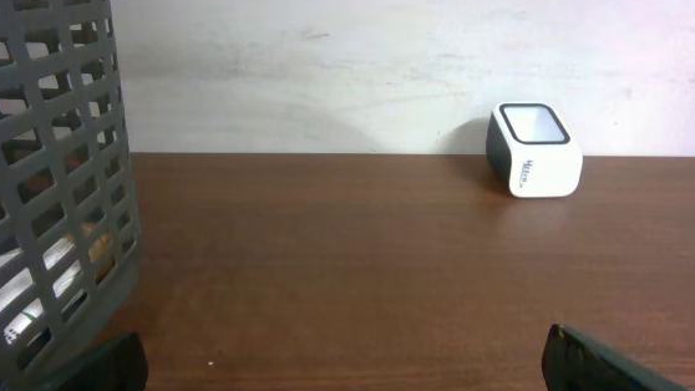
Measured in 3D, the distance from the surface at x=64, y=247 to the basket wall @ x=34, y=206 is 4.9 centimetres.
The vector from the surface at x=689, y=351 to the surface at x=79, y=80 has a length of 47.9 centimetres.
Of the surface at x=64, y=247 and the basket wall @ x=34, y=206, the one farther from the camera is the surface at x=64, y=247.
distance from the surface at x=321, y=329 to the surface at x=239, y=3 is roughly 44.3 centimetres
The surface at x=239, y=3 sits 54.3 centimetres from the camera.
